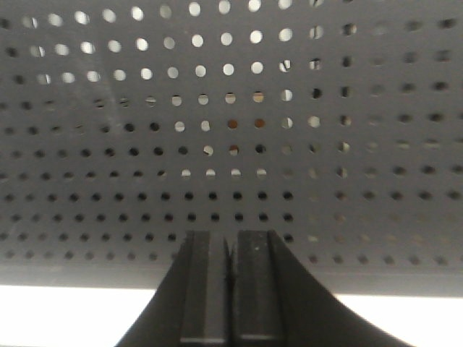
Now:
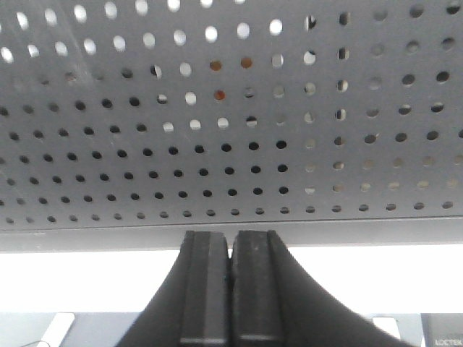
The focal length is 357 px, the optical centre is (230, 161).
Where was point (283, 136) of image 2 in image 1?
[289, 189]
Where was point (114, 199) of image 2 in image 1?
[130, 238]
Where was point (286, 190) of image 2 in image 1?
[291, 238]
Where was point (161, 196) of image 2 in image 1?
[174, 238]
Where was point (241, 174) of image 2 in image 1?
[250, 221]
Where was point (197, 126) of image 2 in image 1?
[213, 174]
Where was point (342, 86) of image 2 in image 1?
[343, 147]
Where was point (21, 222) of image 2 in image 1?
[40, 256]
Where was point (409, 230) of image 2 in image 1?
[406, 283]
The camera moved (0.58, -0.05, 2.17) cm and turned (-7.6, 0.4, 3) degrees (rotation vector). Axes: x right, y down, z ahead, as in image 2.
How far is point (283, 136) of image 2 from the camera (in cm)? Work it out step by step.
Same point in image 1: (289, 189)
Lens distortion: small
Without the rotation = (289, 189) rotated by (7.6, -0.4, -3) degrees = (287, 139)
Shift in x = 287 - 283 = 4 px, too small to triangulate
Depth: about 19.8 cm
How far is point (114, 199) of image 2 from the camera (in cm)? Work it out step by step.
Same point in image 1: (130, 238)
Lens distortion: small
Without the rotation = (130, 238) rotated by (7.6, -0.4, -3) degrees = (132, 195)
Shift in x = 132 - 114 = 18 px
Pixels from centre = 132 - 230 = -98 px
Depth = (focal length * move right - pixels from centre * move ahead) / shift = (357 * 0.58 - (-98) * 2.17) / 18 = (207.06 - (-212.66)) / 18 = 419.72 / 18 = 23.3 cm
